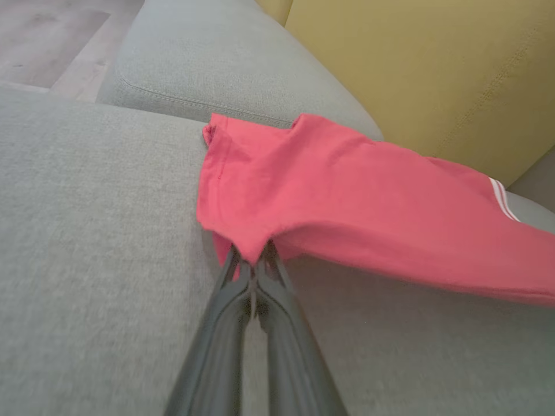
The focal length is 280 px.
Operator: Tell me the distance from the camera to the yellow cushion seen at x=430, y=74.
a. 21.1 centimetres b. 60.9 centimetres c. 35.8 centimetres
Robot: b
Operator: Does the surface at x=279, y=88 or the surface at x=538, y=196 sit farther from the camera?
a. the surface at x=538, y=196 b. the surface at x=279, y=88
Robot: a
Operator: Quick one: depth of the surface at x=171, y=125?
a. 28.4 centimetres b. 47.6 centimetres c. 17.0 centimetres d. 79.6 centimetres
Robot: a
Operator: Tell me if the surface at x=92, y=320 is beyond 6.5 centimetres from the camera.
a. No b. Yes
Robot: b
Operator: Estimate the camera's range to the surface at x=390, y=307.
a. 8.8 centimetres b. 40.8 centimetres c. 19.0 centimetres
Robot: c
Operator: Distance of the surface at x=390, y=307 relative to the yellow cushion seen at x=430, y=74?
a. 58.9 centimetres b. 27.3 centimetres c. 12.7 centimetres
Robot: a
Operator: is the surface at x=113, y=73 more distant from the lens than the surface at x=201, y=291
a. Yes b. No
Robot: a
